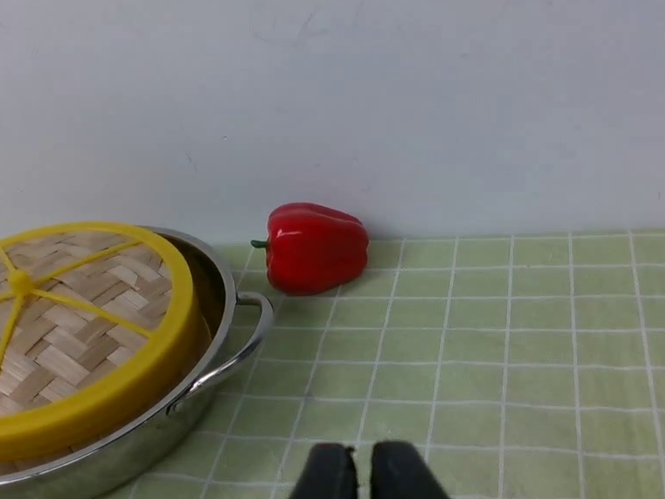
If the arm picks up the red pepper at [314, 244] and sets it down on the lid, is its sideways motion in the image rightward?
no
Which side of the lid, left or right from the camera's view, is nearer to the red pepper at [314, 244] for a hand to reach in?
right
For a product photo, which of the lid or the red pepper at [314, 244] would need the bigger light tent?
the lid
Which would need a bigger patch of clear table to be put down, the red pepper at [314, 244] or the lid?
the lid
